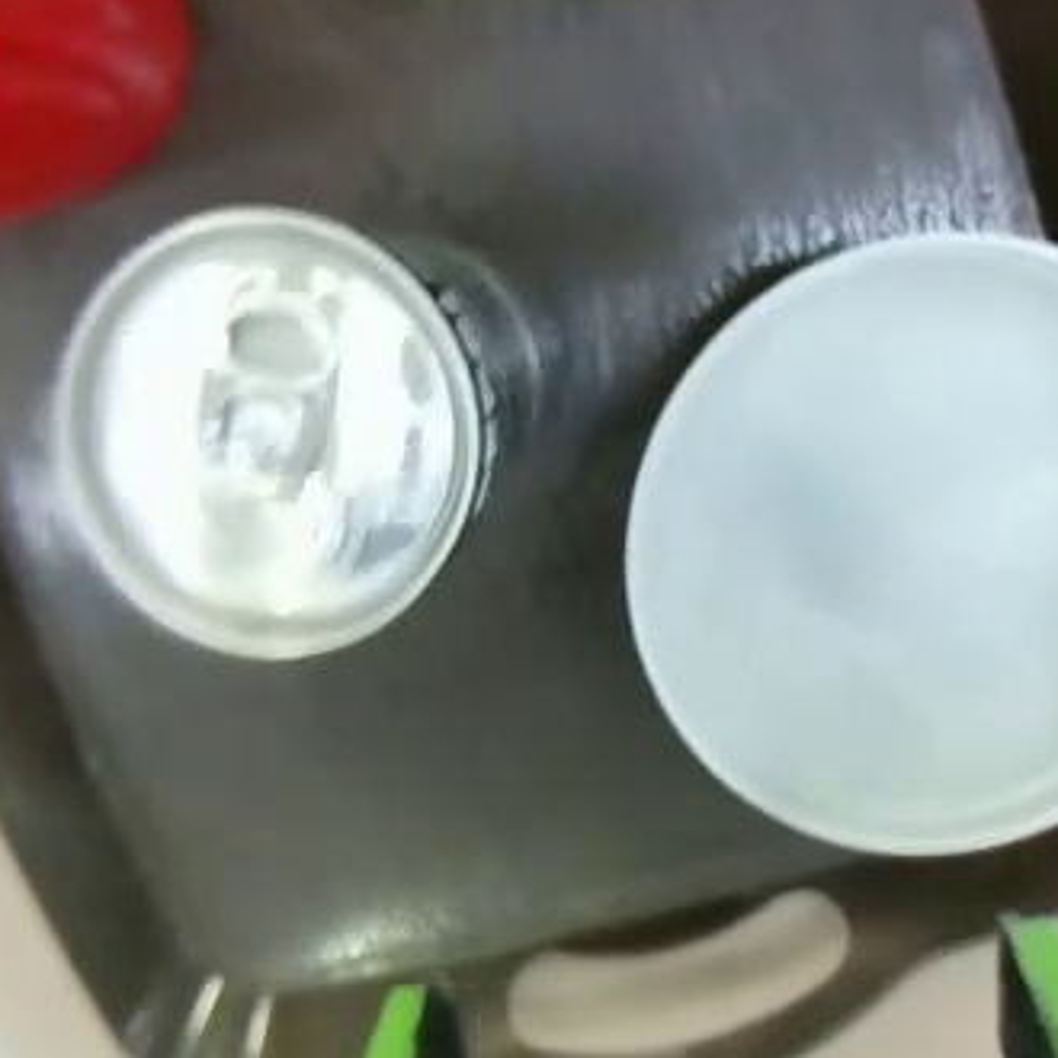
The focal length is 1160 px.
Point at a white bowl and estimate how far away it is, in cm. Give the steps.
Position in the image: (937, 514)
Opposite edges: (937, 235), (937, 851)
Apparent size = 851 - 235 = 616 px
Physical size ≈ 12.8 cm
Distance = focal length * physical size / apparent size = 1160 * 12.8 / 616 = 24.1 cm
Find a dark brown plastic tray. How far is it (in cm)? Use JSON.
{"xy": [655, 27], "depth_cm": 21.7}
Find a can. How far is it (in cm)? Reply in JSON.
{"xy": [277, 411], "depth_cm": 13.6}
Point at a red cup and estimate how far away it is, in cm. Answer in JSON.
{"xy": [78, 65], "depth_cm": 16.1}
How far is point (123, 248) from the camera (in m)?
0.226
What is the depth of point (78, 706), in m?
0.254
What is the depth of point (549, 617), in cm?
25.3
